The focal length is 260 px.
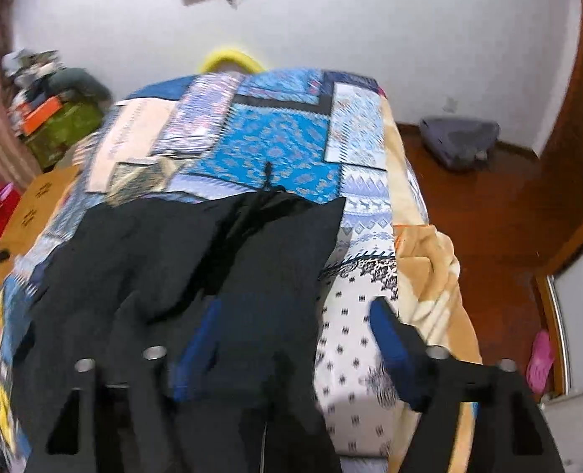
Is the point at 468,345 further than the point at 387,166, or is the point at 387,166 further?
the point at 387,166

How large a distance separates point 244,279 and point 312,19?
1276 mm

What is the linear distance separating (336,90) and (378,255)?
0.459 m

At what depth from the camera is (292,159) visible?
47.2 centimetres

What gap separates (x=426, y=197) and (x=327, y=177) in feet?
2.656

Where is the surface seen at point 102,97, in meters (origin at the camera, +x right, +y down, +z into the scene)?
(-1.238, -0.906, 1.166)

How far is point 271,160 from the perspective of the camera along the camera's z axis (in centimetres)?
47.3

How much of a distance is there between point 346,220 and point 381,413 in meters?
0.273

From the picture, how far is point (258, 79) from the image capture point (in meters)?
0.553

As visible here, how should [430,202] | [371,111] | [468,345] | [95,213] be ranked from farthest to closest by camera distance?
1. [430,202]
2. [371,111]
3. [95,213]
4. [468,345]

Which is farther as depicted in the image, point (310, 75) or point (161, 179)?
point (310, 75)

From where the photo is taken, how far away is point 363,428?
0.517 feet

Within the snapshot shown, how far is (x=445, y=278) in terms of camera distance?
0.274 metres

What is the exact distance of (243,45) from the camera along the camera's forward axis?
1049 millimetres

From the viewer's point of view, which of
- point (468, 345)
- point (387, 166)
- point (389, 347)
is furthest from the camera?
point (387, 166)

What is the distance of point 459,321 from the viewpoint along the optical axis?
25.1 cm

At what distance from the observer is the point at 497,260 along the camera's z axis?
825 mm

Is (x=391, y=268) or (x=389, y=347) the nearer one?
(x=389, y=347)

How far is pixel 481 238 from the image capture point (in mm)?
894

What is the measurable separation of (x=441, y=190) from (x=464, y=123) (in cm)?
42.7

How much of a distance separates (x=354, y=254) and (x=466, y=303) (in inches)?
28.76

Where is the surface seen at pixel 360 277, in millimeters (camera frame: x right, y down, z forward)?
(72, 43, 263)

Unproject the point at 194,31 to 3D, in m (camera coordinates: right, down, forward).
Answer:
(-0.505, -1.065, 0.960)
